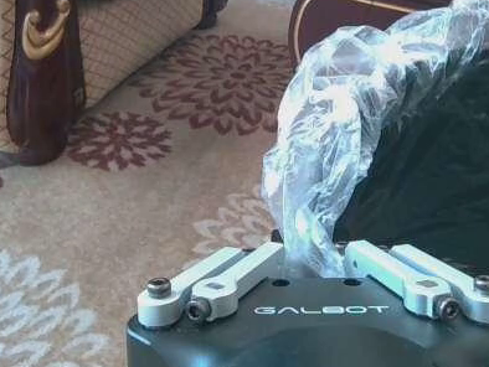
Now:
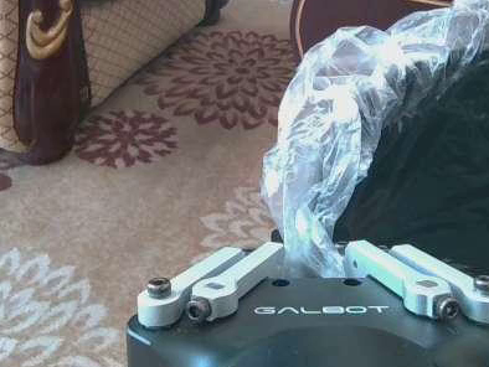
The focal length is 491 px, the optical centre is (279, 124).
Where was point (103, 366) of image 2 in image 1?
out of view
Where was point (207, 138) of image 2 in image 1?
[202, 142]
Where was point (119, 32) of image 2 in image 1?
[116, 34]
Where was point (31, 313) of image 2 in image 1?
[20, 317]
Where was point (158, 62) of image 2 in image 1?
[153, 65]
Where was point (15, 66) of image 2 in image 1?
[10, 66]
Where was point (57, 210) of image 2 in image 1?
[48, 212]
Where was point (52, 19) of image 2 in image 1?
[49, 20]
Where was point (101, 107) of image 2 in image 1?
[95, 108]
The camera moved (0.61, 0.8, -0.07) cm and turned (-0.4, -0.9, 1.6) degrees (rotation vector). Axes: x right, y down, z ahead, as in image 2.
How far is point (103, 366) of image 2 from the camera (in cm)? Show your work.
Same point in image 1: out of view, so can't triangulate
Depth ≈ 63.6 cm
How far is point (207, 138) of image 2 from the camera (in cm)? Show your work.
Same point in image 1: (202, 142)
Lens distortion: small
With the camera's turn undone = (202, 142) rotated by (0.4, 0.9, -1.6) degrees = (210, 141)
Disparity in x = 210 − 207 = 3 px, too small to triangulate
Depth ≈ 110.5 cm
